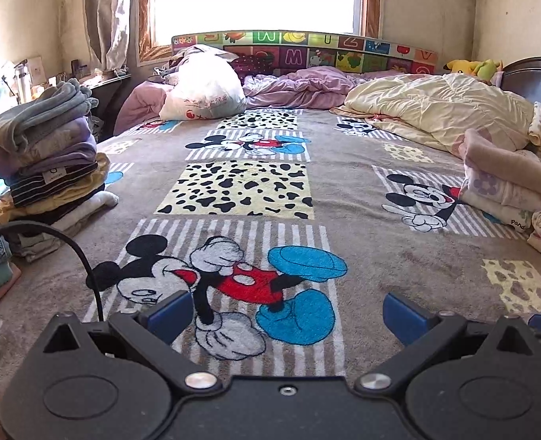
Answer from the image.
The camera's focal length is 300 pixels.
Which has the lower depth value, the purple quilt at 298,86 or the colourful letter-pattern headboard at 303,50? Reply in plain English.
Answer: The purple quilt is in front.
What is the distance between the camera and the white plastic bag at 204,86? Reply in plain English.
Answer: 1116 millimetres.
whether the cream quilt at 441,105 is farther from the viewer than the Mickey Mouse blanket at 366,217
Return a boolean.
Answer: True
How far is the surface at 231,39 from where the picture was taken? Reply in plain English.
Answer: Close to 1531 millimetres.
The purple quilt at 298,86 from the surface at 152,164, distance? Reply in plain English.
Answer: 886 millimetres
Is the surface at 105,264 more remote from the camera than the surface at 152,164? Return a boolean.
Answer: False
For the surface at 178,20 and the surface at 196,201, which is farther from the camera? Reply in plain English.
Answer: That would be the surface at 178,20.
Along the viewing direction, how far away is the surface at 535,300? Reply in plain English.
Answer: I'd estimate 316 millimetres.
